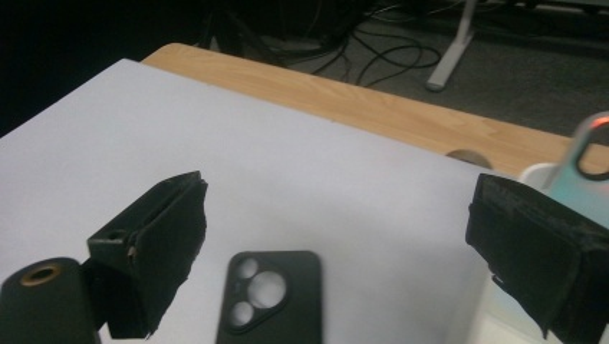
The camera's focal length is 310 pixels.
What is the depth value of the surface at [267, 131] (cm)? Approximately 36.9 cm
Identify whichever of the surface at [323, 49] and the surface at [249, 195] lies farther from the camera. The surface at [323, 49]
Does the surface at [395, 85] appear closer to the camera than the surface at [415, 22] in this picture? Reply YES or NO. YES
Estimate how far from the lens the surface at [91, 273] is. In cm, please. Approximately 6.1 cm
Distance of the surface at [341, 115] from the lens (cm)? Approximately 40.2 cm
